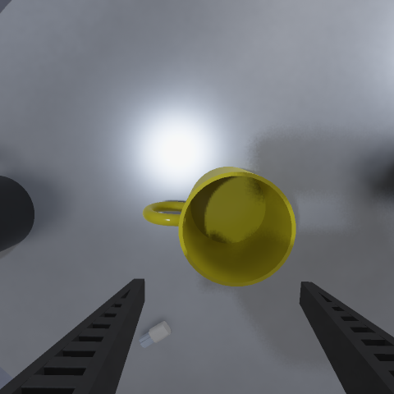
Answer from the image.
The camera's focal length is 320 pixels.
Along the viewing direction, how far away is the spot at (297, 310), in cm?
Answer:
around 36.1 centimetres
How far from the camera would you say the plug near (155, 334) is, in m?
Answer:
around 0.358 metres
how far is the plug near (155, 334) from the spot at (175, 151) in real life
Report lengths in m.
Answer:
around 0.207 metres
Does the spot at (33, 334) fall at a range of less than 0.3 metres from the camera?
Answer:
no
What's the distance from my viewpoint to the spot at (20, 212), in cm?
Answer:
around 33.2 centimetres
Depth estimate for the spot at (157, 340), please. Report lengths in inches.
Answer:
around 14.1 inches
